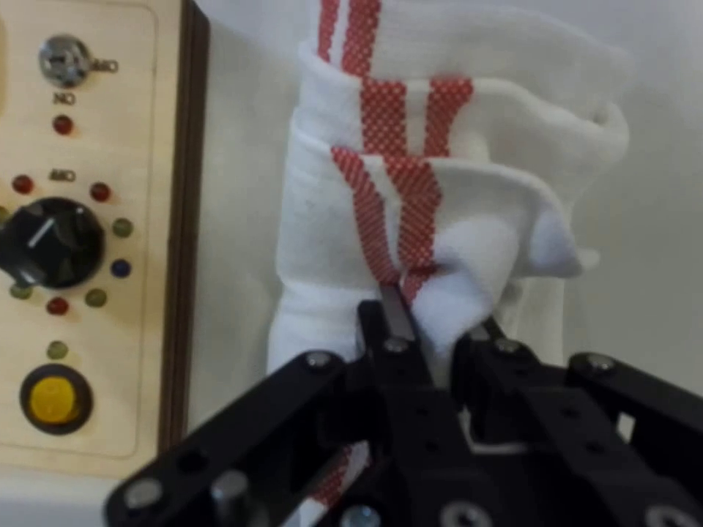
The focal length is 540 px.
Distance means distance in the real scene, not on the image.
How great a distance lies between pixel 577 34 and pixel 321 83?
0.063 meters

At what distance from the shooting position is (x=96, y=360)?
16.2 centimetres

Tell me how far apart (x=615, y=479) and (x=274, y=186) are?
0.133 meters

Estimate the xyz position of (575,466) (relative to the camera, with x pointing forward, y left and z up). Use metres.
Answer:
(0.087, -0.035, -0.032)

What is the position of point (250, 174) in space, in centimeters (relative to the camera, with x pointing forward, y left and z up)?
(18.2, 3.5, 3.0)

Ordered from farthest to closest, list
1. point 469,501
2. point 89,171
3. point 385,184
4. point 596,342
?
point 596,342 > point 89,171 > point 385,184 > point 469,501

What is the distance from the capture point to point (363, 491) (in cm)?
8.9

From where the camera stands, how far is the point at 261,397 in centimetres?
10.6

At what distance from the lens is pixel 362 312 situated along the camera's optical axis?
15.3cm

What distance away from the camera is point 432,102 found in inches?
5.05

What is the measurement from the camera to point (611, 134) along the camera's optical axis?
0.141 meters

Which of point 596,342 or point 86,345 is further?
point 596,342

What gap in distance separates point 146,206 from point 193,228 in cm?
2.5

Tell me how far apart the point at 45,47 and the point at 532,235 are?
143mm

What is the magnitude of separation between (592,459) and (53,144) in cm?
15.5

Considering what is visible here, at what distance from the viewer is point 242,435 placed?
94 millimetres

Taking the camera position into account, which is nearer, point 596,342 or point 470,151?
point 470,151

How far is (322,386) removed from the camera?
110mm

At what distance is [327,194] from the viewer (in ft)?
0.460

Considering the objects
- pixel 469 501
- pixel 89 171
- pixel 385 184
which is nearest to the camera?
pixel 469 501

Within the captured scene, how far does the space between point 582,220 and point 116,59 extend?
153mm

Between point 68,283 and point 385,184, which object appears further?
point 68,283

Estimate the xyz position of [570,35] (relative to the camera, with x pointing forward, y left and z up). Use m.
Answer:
(0.133, -0.053, 0.055)
